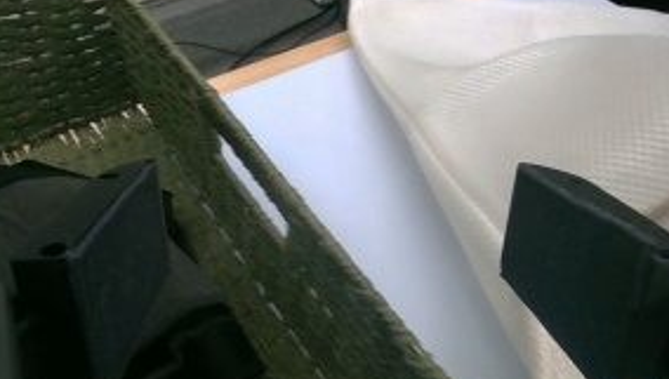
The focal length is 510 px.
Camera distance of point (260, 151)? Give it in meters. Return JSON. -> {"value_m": 0.229}
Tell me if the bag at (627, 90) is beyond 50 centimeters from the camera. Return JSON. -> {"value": false}
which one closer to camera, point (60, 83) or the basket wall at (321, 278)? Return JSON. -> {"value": "basket wall at (321, 278)"}
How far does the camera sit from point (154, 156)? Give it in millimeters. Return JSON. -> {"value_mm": 372}
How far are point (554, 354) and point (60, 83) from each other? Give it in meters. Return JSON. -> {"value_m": 0.353}
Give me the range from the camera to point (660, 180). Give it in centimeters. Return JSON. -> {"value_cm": 25.1}
